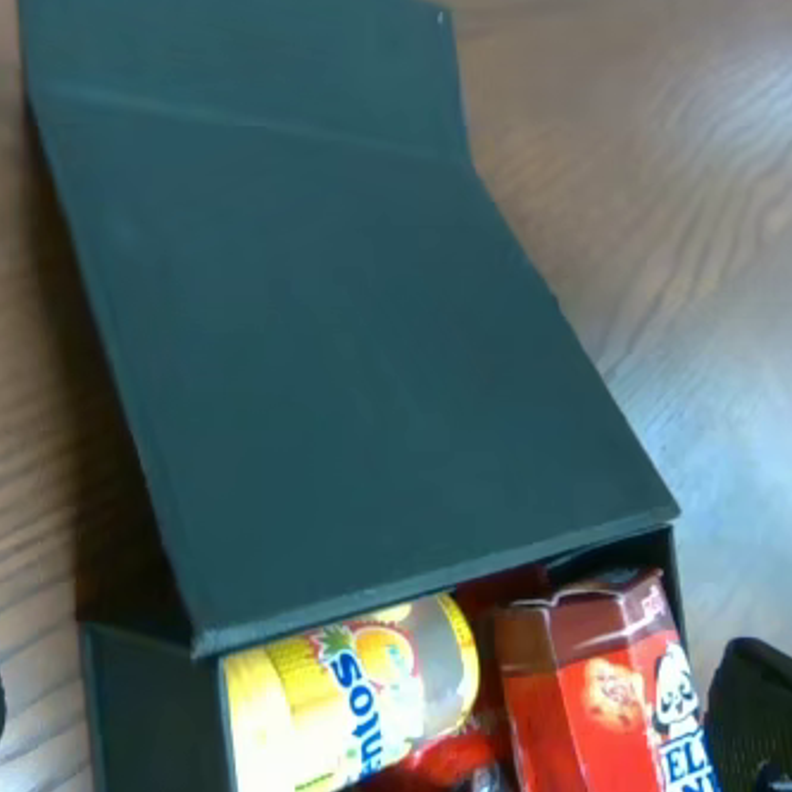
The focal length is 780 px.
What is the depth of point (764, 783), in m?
0.08
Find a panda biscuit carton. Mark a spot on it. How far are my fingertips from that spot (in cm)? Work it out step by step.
Where the fingertips would meet: at (340, 674), depth ≈ 9.5 cm
Panda biscuit carton: at (605, 707), depth ≈ 23.6 cm
Ahead = object depth − fingertip depth = 23.6 − 9.5 = 14.1 cm
Right of the fingertips ≈ 8.0 cm
Down from the fingertips ≈ 6.0 cm
Distance = √(ahead² + right² + down²) = √(14.1² + 8.0² + 6.0²) = 17.3 cm
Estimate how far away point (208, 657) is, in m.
0.17
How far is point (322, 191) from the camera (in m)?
0.28
